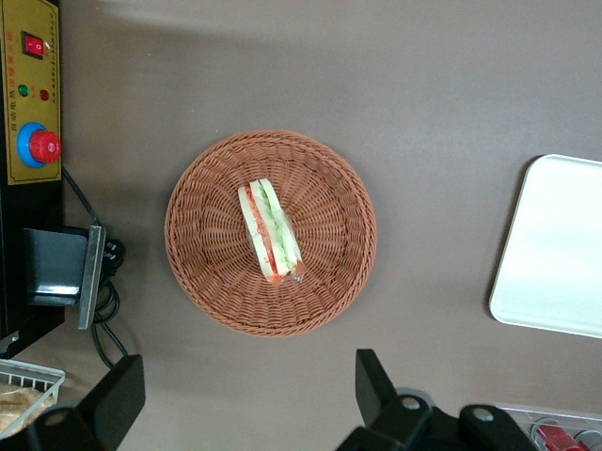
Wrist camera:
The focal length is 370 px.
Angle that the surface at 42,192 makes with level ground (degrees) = 86
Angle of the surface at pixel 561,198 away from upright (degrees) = 89
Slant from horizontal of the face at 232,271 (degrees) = 2
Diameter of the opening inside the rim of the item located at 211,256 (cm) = 27.3
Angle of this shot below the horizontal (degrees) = 79
